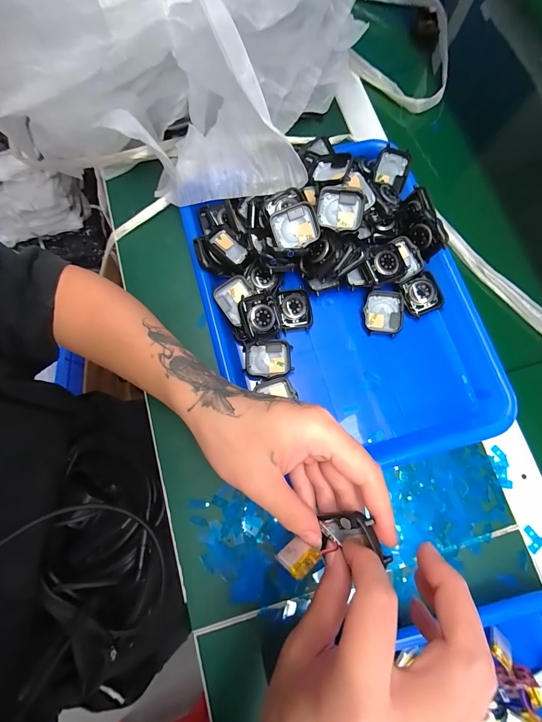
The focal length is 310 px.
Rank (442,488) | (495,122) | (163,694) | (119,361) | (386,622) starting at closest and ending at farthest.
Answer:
1. (386,622)
2. (119,361)
3. (442,488)
4. (163,694)
5. (495,122)

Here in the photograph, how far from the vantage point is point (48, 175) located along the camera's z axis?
74.6 cm

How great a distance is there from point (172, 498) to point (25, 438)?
0.144 meters

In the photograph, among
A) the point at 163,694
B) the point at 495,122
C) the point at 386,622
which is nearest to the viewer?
the point at 386,622

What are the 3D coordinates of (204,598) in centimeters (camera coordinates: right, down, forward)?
(-5.7, 20.5, 26.7)

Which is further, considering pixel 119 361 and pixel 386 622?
pixel 119 361

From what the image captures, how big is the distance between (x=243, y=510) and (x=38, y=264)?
0.286 m

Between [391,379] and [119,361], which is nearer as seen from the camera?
[119,361]

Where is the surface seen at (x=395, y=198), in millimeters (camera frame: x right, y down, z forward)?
(126, -165, 314)

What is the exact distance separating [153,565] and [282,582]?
0.506 ft

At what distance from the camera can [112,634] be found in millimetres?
308

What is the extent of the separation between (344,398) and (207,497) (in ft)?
0.517

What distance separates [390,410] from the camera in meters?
0.301

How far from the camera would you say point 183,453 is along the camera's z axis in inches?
11.34

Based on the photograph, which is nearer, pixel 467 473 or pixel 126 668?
pixel 467 473

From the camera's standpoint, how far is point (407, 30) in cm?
42.0

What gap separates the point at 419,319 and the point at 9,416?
0.395 metres

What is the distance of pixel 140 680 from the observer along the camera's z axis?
0.369 m

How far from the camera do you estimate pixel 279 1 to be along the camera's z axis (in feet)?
0.862

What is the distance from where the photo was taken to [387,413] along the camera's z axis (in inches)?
11.82

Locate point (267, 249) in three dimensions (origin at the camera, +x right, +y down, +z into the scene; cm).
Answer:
(-0.3, -10.2, 28.5)

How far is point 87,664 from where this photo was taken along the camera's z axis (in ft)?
0.965

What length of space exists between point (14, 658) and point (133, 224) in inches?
15.23
